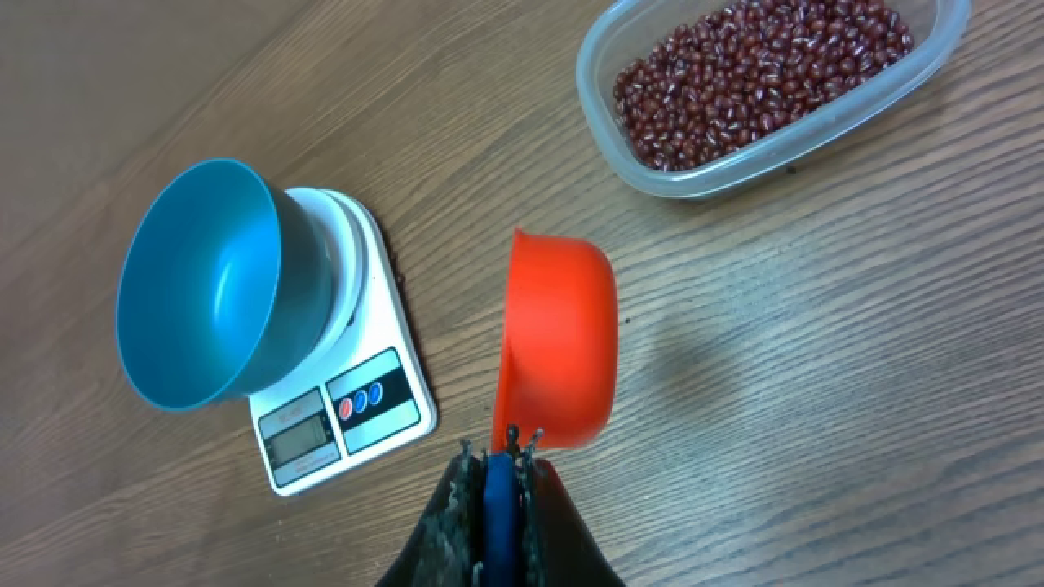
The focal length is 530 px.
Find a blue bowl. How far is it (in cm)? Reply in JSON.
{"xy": [225, 282], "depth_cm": 42.0}
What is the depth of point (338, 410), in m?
0.38
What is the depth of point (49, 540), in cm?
53.6
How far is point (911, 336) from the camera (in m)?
0.25
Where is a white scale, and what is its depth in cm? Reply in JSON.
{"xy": [349, 406], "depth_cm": 37.3}
